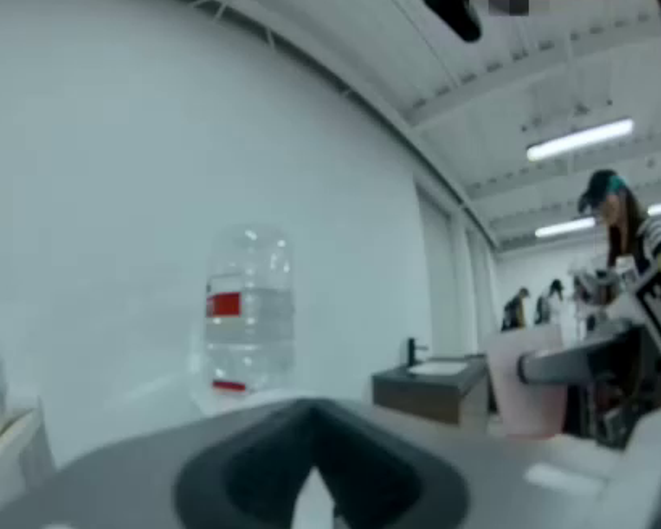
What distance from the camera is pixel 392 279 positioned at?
5.188 ft

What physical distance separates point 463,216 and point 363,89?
108.45 inches

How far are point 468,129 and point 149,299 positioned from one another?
2960mm

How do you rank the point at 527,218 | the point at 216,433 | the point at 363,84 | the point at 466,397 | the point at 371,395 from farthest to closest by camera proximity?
the point at 527,218 → the point at 363,84 → the point at 371,395 → the point at 466,397 → the point at 216,433

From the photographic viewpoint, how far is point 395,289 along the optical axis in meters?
1.583

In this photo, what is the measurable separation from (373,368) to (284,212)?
935mm

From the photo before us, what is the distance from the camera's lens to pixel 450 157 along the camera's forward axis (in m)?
2.687

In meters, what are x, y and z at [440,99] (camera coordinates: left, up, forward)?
(-0.985, 1.457, 1.848)

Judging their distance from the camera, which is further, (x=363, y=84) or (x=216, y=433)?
(x=363, y=84)

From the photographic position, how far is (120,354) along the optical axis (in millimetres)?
505

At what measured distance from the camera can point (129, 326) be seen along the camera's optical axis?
0.542 meters

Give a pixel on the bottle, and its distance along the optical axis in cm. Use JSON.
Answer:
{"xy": [249, 326], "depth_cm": 52.4}

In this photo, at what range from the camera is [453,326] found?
294.0 cm

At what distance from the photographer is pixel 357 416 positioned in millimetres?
88

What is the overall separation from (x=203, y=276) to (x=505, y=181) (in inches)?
152.01

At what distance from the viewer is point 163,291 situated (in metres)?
0.634

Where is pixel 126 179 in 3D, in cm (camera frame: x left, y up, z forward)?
(63.4, 27.7, 60.0)

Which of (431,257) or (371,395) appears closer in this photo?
(371,395)
